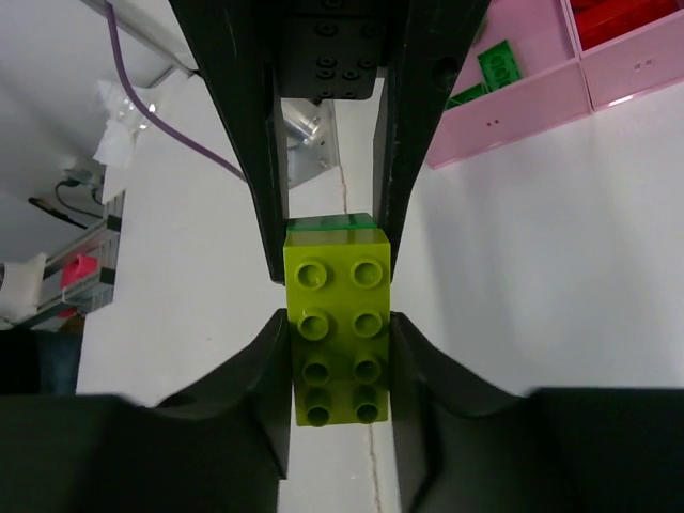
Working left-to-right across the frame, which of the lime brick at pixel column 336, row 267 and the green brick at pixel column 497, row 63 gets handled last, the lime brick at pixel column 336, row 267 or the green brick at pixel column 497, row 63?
the green brick

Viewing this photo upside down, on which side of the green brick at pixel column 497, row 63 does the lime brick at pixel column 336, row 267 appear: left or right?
right

